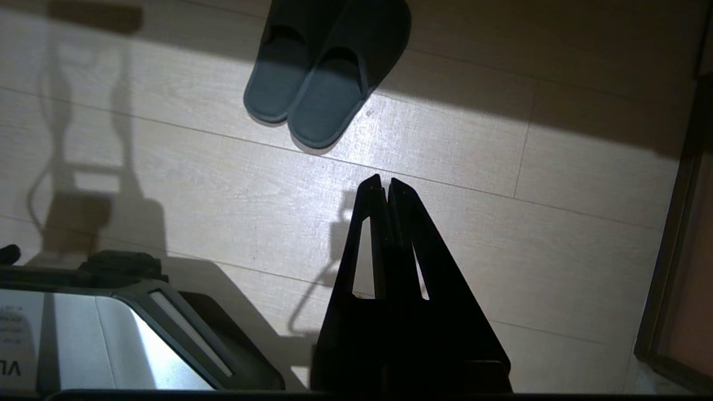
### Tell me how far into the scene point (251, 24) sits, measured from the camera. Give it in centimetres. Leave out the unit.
56.2

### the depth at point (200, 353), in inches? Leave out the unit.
13.7

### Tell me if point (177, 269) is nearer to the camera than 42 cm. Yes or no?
no

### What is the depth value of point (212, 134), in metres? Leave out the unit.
0.562

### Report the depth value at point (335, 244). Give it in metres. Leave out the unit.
0.563

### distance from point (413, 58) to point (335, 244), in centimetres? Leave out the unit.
31.5

